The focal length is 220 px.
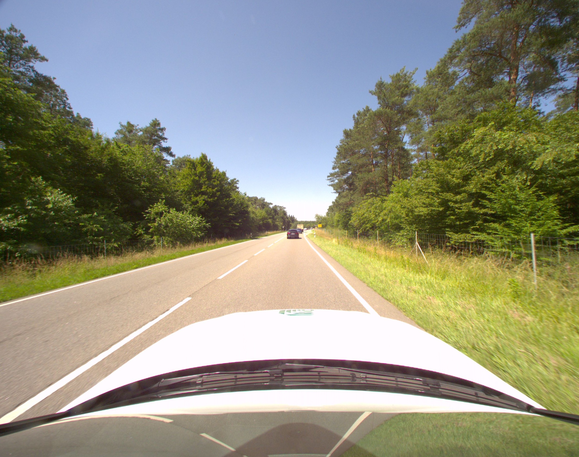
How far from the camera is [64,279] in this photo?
6876mm

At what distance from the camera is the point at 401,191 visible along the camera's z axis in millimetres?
20555

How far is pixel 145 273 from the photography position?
7.85m

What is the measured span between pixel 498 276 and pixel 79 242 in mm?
18594

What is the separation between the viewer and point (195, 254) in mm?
14111

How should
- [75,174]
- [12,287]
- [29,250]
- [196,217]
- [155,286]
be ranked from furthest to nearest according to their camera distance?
[196,217] > [75,174] > [29,250] > [12,287] > [155,286]

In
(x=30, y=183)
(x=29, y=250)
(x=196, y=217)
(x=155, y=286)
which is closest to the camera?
(x=155, y=286)

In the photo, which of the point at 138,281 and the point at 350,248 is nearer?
the point at 138,281

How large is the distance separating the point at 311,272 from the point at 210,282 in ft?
10.7

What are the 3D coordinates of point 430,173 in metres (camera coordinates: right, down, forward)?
(9.54, -3.66, 15.07)

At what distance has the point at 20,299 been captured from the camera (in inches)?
202

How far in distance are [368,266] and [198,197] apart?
26.5 metres

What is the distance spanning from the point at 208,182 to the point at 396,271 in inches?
1181

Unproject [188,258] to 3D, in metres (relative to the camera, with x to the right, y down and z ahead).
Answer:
(-5.72, 1.68, 11.80)

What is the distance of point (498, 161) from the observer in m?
11.0

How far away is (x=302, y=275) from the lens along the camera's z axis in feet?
23.3

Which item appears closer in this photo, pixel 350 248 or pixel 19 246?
pixel 19 246

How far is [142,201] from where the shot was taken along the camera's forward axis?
24.0 m

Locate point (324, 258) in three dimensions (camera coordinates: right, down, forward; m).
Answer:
(1.54, 1.57, 10.92)

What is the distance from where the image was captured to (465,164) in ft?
42.8

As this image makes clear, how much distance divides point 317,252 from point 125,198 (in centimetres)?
2007

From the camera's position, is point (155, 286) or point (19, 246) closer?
point (155, 286)

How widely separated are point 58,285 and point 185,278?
3.37 metres
